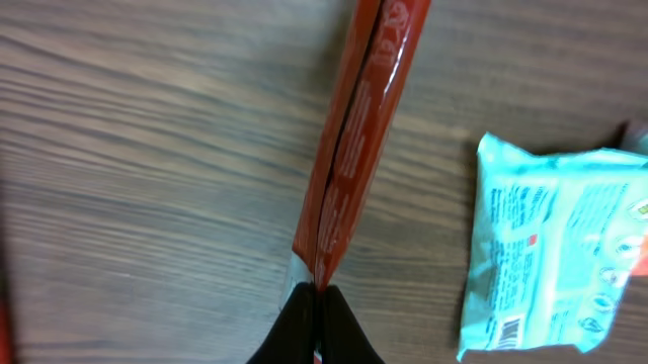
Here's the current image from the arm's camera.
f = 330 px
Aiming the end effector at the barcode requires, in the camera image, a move down.
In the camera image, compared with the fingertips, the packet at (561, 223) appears higher.
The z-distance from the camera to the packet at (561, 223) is 14.7 cm.
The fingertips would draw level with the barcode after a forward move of 4.6 cm.
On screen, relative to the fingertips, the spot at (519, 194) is higher.
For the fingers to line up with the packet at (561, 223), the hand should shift 10.9 cm to the right.
